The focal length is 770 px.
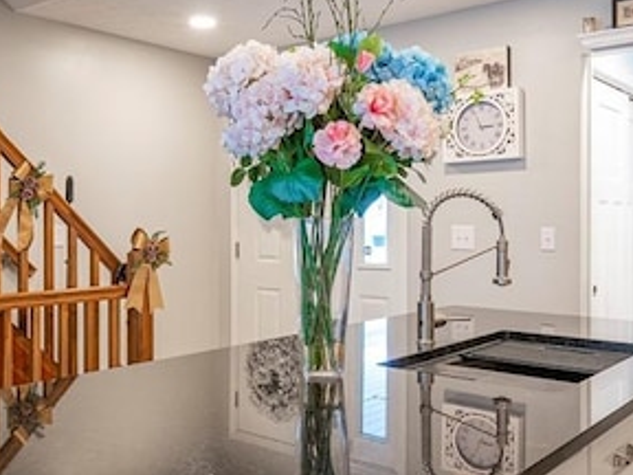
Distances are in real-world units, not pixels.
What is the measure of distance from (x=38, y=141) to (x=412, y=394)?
3216mm

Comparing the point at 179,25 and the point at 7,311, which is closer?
the point at 7,311

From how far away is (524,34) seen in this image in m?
4.00

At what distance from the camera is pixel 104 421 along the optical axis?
1.25 m

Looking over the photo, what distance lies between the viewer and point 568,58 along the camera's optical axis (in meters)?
3.87

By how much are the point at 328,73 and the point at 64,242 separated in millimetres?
3194

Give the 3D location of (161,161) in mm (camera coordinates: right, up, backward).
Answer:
(-992, 481, -4827)

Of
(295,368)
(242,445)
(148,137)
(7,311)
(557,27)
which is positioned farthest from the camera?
(148,137)

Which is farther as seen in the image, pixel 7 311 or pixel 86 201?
pixel 86 201

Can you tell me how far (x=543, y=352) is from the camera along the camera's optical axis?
2162 millimetres

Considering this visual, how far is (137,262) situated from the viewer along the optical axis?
3419mm

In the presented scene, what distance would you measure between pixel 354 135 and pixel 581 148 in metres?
2.90

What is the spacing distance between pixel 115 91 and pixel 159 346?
1.59 m

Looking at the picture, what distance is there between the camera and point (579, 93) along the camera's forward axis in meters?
3.86

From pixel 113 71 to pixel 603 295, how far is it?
9.98 ft

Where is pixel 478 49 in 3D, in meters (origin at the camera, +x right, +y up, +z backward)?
(0.84, 0.98, -4.13)

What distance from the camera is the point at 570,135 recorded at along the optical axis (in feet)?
12.8

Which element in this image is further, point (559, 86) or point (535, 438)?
point (559, 86)

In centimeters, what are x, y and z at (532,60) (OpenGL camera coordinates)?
(108, 88, -397)

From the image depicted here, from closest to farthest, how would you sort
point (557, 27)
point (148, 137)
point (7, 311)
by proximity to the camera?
1. point (7, 311)
2. point (557, 27)
3. point (148, 137)

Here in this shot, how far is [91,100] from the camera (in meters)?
4.37

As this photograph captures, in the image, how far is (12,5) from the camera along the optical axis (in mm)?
3923

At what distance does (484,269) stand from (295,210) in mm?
2894
